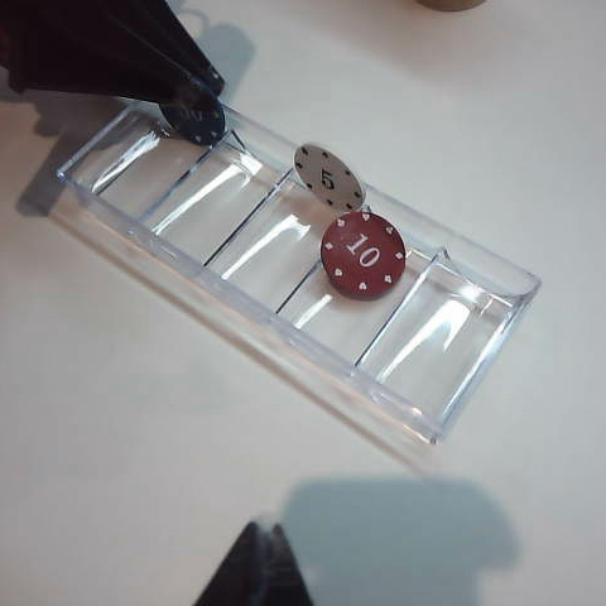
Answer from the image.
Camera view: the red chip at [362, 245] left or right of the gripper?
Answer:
right
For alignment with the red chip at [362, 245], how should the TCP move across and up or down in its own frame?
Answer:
right by 2.5 cm; down by 2.9 cm
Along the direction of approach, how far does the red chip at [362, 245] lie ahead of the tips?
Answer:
~16.6 cm
